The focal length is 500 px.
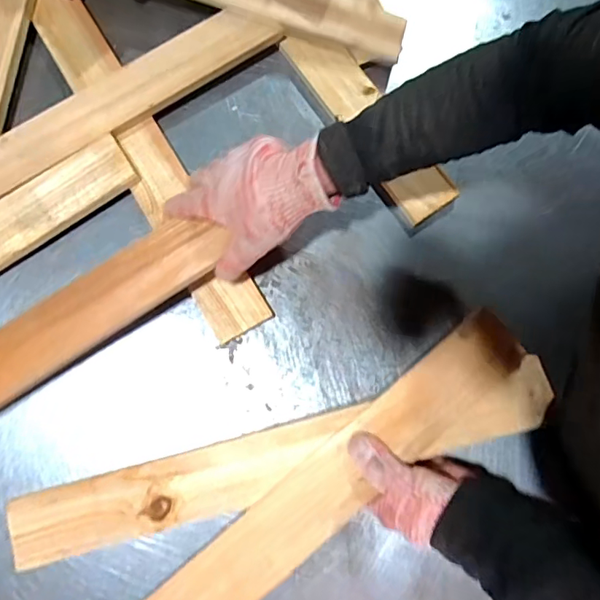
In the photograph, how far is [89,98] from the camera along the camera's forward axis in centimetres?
50.2

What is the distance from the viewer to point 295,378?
506 mm

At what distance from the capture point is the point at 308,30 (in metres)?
0.519

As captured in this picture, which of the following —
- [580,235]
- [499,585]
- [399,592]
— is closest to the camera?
[499,585]

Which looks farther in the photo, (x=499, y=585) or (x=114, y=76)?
(x=114, y=76)

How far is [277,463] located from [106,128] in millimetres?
373

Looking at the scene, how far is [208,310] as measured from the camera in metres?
0.499

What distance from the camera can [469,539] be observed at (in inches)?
15.34

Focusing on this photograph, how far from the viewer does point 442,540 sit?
0.401 m

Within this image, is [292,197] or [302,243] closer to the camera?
[292,197]

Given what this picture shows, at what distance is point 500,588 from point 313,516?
0.498 feet

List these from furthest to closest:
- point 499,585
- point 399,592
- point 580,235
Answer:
point 580,235 → point 399,592 → point 499,585

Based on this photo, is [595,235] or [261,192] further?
[595,235]

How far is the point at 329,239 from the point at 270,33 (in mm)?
244

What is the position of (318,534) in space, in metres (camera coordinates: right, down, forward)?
(0.016, 0.196, 0.448)

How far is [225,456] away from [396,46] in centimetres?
46.0

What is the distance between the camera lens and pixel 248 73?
0.548 meters

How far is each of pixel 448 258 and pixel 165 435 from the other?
34.2 centimetres

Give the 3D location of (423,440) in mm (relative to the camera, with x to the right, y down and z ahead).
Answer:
(110, 122, 456)

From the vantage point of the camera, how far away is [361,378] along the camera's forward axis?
0.507m

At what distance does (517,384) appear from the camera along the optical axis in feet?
1.528

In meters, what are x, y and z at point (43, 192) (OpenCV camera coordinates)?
(-0.259, -0.110, 0.490)

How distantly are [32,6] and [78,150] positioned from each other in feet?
0.634
